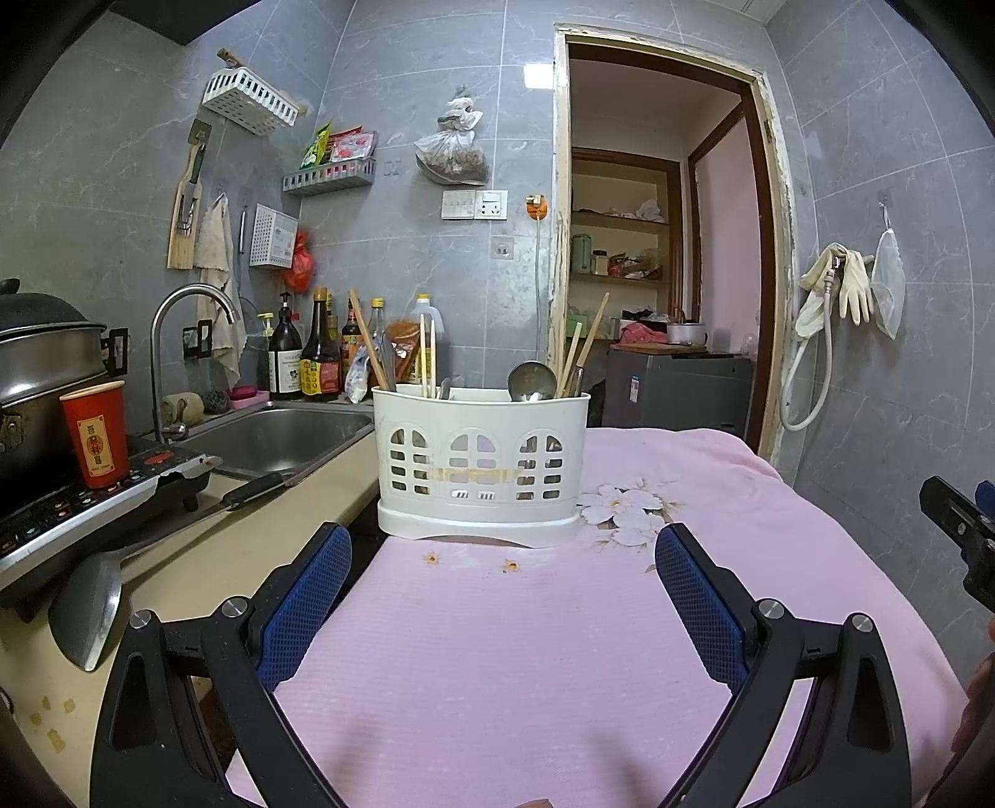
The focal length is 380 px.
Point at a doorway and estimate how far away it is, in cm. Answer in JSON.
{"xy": [658, 270], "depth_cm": 207.9}
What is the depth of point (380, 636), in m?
0.20
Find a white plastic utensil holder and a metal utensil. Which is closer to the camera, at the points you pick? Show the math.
White plastic utensil holder: at (485, 464), depth ≈ 30.1 cm
Metal utensil: at (530, 383), depth ≈ 33.6 cm
Compare the depths: 30.1 < 33.6
Answer: white plastic utensil holder
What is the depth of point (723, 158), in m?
1.31
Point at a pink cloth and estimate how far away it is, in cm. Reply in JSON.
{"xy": [471, 674], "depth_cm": 17.7}
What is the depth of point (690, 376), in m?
1.30
